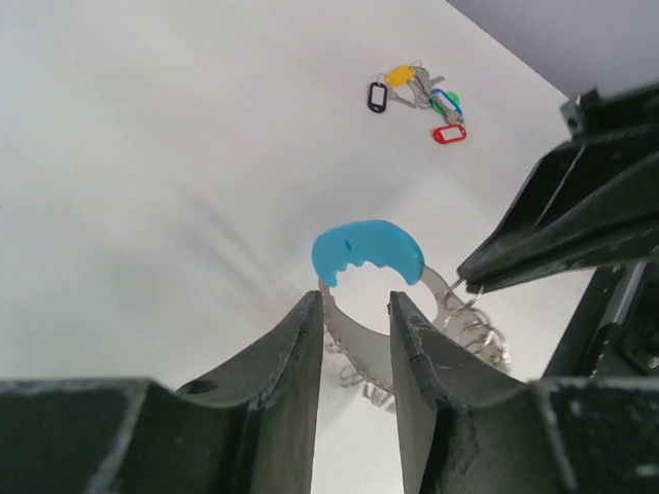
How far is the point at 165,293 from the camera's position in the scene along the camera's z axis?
1.124ft

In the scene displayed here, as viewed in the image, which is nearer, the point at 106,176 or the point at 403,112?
the point at 106,176

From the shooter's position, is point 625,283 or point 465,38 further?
point 465,38

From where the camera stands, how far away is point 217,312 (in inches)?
13.61

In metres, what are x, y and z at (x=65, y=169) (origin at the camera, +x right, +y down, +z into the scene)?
(-0.213, -0.063, 0.374)

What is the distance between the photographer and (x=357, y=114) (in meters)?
0.499

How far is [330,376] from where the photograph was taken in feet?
1.121

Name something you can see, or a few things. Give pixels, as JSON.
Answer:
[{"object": "light blue band", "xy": [367, 250]}]

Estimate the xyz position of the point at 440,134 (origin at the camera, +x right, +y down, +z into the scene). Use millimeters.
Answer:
(130, -132, 514)

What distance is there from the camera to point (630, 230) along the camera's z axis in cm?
15.8

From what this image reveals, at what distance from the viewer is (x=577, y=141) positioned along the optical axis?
0.196 m

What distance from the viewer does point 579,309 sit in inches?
17.77

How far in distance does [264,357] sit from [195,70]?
446 mm

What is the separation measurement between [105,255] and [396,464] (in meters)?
0.267

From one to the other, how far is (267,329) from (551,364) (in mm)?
270

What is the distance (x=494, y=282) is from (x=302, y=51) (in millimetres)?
433

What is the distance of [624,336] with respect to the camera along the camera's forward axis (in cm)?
42.7
